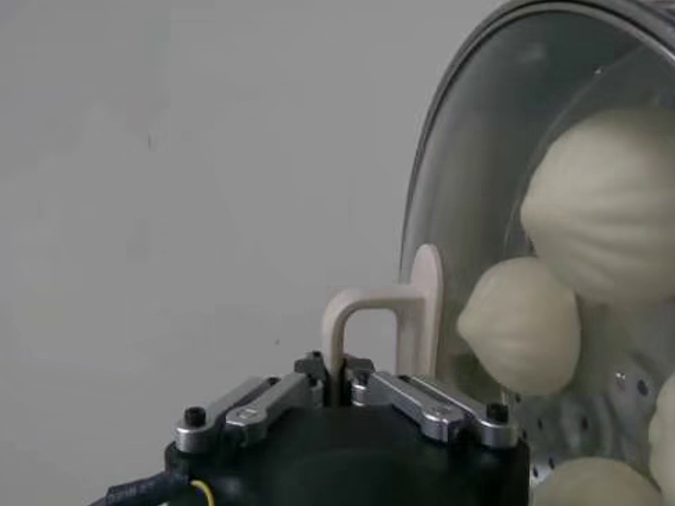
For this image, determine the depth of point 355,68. 19.7 inches
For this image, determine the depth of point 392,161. 20.3 inches
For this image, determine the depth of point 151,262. 19.8 inches
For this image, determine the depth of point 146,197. 19.5 inches
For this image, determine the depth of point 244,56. 19.2 inches
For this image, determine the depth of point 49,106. 18.5 inches
